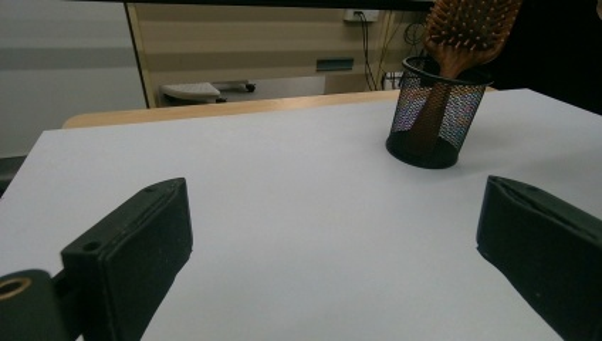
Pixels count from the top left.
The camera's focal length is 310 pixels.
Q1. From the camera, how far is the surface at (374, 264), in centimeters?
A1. 22.0 cm

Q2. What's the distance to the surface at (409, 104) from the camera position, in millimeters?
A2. 319 mm

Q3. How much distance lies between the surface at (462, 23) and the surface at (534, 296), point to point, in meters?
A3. 0.321 m

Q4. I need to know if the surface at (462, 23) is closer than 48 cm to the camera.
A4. yes

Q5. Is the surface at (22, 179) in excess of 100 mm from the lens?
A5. yes

